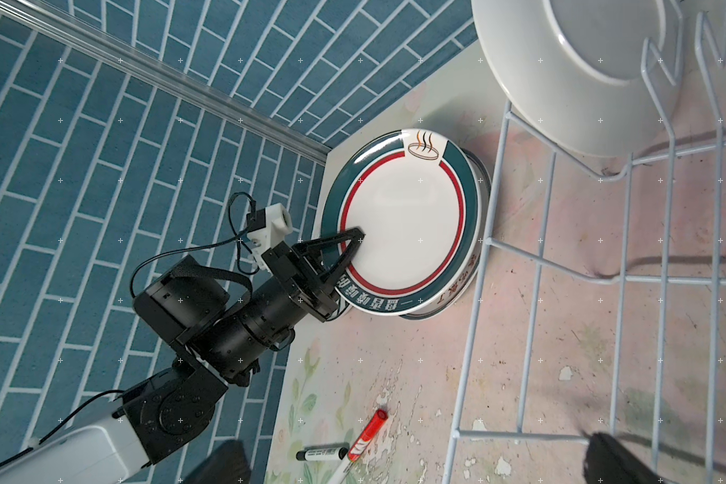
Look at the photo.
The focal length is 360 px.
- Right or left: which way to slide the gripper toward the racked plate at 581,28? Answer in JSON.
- {"answer": "right"}
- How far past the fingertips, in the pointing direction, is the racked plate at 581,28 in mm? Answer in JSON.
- {"answer_mm": 197}
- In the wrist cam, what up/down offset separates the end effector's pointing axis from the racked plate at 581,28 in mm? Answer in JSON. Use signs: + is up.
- {"up_mm": 104}
